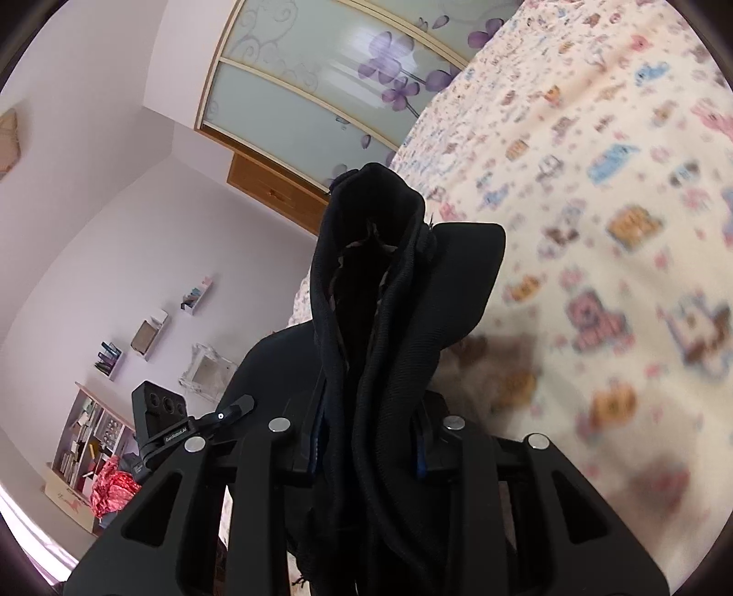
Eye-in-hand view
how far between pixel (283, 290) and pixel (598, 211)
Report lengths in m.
It comes to 3.09 meters.

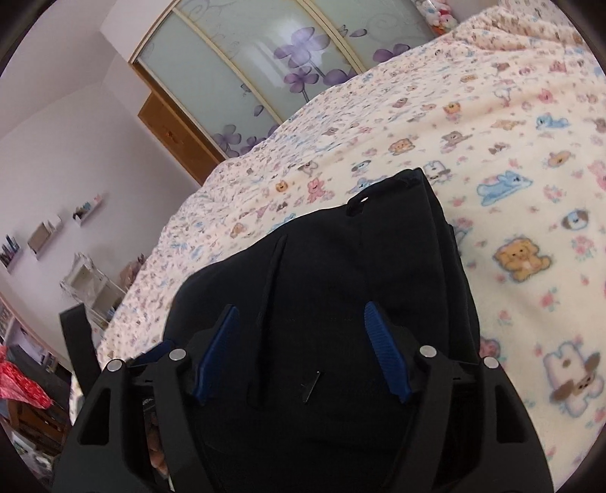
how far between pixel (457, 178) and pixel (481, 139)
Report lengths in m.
It comes to 0.07 meters.

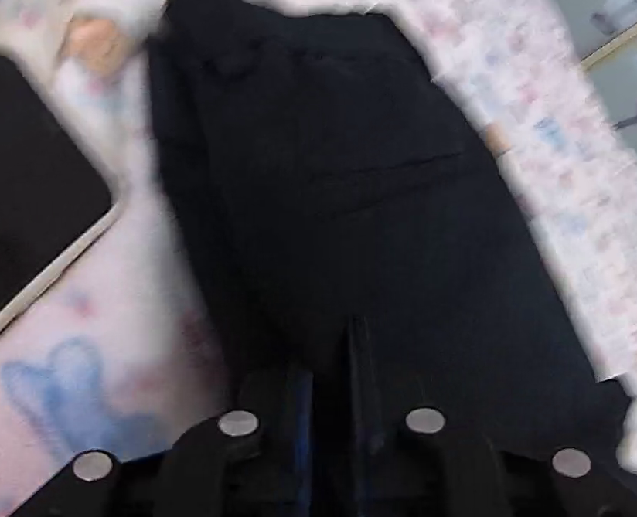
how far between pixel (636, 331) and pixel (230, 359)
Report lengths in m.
It comes to 0.51 meters.

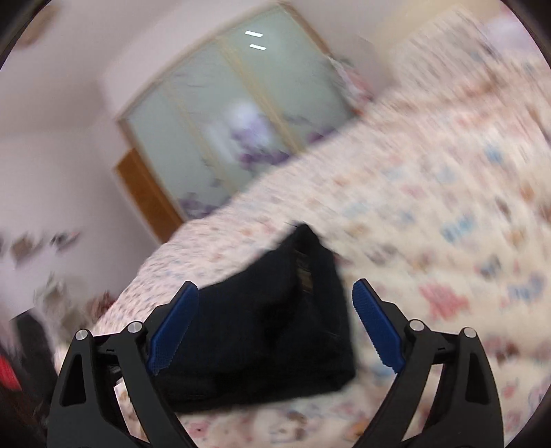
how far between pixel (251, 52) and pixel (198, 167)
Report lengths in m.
It comes to 1.45 meters.

